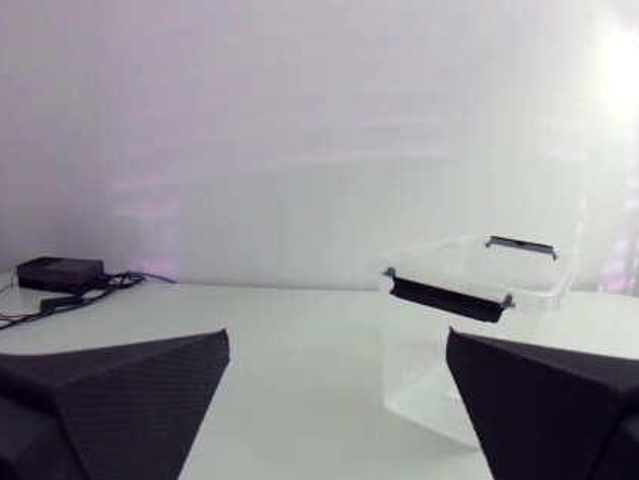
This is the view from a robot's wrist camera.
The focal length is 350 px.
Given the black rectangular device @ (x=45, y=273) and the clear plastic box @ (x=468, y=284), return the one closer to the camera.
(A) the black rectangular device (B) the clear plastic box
(B)
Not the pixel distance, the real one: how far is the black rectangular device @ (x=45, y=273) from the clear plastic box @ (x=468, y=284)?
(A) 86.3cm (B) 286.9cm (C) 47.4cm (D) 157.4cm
(A)
